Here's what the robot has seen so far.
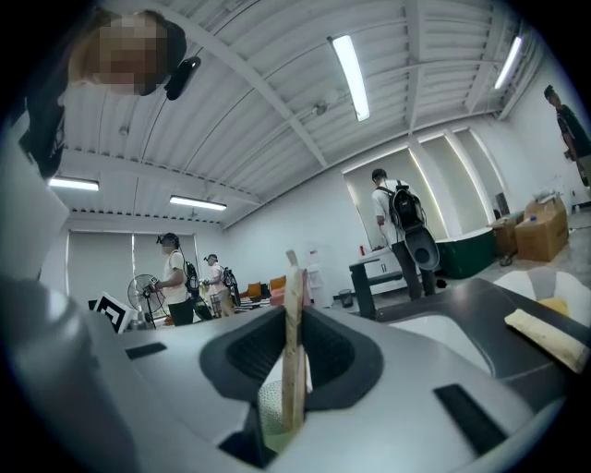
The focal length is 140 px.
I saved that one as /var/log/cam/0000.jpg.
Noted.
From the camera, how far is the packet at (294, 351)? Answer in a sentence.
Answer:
That's 10 centimetres.
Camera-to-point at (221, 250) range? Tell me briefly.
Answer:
About 416 centimetres.
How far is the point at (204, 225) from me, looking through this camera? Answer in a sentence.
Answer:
The depth is 388 centimetres.
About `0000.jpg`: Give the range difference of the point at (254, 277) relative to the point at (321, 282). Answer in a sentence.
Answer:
It's 123 centimetres farther away.
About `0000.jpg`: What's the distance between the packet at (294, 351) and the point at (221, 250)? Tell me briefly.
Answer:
Just about 476 centimetres.
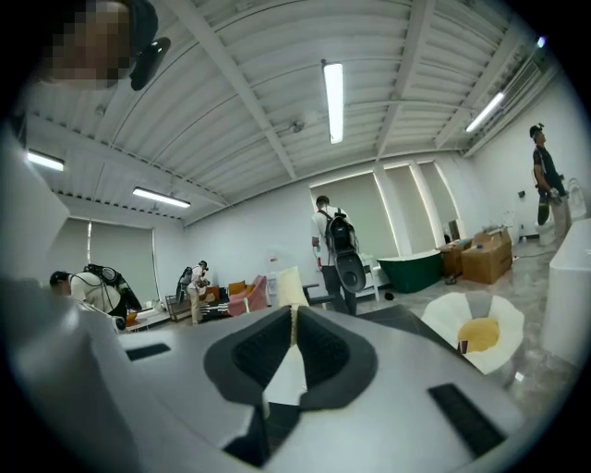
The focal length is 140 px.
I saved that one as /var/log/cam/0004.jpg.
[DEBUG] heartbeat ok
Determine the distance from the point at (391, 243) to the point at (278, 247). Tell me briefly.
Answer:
Looks like 243 centimetres.
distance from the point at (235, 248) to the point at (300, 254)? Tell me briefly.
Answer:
Just about 162 centimetres.
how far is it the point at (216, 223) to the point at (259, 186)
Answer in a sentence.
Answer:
My estimate is 159 centimetres.
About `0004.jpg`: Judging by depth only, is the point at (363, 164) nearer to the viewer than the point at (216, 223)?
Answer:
Yes.
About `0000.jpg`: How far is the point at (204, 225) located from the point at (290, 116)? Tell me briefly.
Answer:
About 390 centimetres.
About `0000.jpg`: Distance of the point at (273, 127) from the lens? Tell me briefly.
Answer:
Estimated at 171 centimetres.
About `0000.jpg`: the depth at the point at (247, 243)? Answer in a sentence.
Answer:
The camera is 389 centimetres from the point at (247, 243).
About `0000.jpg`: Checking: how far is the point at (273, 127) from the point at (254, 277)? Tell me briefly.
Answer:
Looks like 348 centimetres.
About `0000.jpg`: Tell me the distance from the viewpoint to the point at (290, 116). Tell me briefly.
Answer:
About 145 centimetres from the camera.
